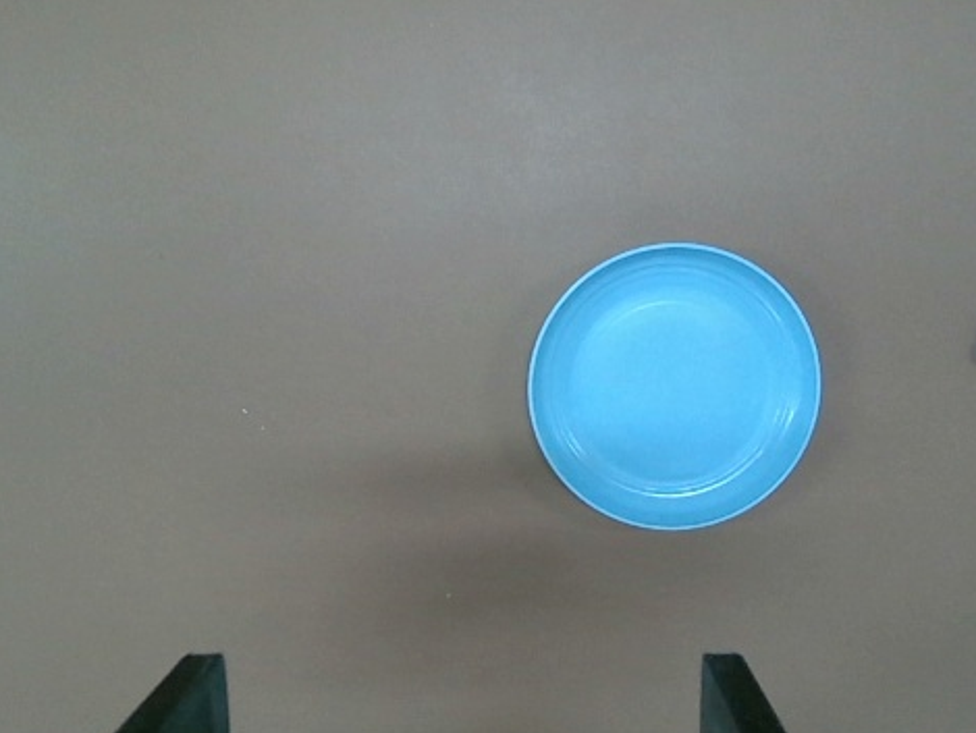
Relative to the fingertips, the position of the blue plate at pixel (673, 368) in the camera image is higher.
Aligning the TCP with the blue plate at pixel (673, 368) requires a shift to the right.
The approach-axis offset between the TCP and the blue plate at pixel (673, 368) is 0.40m.
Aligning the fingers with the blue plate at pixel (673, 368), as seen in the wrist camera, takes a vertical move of 0.03m up.
